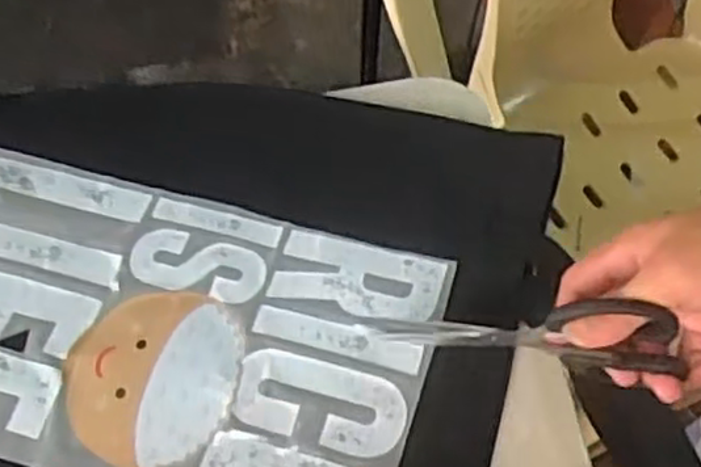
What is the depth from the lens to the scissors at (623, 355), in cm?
48.4
